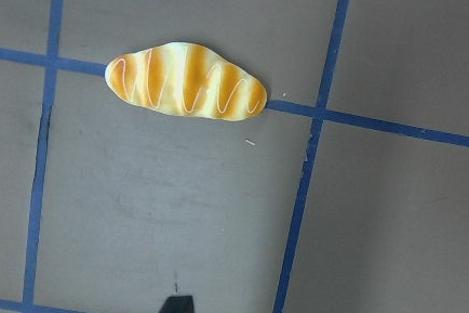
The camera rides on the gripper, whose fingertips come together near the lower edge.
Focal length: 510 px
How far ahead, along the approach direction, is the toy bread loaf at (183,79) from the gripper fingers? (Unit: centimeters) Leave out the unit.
27.3
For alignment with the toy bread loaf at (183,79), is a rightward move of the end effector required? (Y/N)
N
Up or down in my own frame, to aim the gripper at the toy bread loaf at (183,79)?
up
